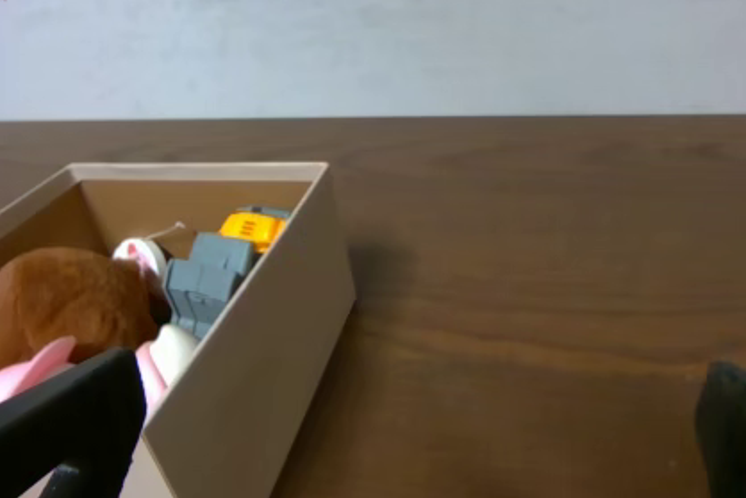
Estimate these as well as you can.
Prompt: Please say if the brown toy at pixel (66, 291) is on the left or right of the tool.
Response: Left.

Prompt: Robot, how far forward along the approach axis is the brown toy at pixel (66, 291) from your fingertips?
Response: ~6.6 inches.

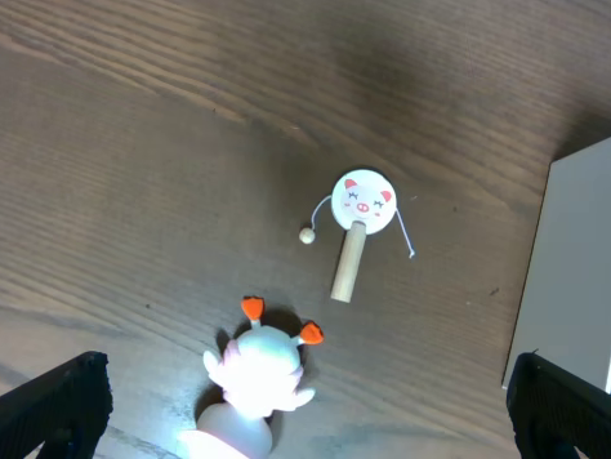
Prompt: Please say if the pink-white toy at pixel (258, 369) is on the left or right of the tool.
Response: Left.

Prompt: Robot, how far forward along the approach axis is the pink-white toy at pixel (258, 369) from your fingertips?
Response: ~5.1 inches.

